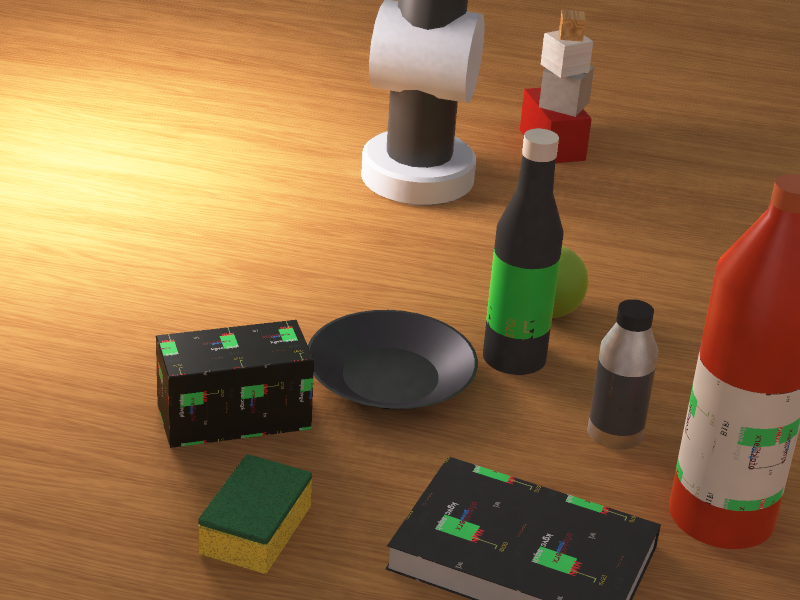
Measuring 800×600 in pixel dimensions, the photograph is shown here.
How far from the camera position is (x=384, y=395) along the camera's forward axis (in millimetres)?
1419

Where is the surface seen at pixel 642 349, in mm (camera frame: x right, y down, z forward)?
(204, 42, 1331)

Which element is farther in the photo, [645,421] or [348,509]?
[645,421]

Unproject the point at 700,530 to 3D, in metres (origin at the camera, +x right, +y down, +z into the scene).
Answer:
(0.243, 0.186, 1.280)

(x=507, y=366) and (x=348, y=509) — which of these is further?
(x=507, y=366)

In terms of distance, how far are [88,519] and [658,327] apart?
596mm

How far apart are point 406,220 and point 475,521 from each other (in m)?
0.517

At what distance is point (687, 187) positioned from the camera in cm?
179.7

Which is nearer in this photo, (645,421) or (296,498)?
(296,498)

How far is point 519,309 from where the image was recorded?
1.427 meters

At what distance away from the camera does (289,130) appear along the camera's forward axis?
185.5 cm

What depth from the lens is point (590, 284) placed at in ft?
5.276

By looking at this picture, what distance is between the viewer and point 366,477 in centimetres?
132.7

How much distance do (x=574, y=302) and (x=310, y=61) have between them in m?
0.650

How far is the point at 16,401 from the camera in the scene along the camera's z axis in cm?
138.5

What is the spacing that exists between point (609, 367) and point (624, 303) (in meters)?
0.056

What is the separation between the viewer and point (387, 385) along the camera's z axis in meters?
1.433

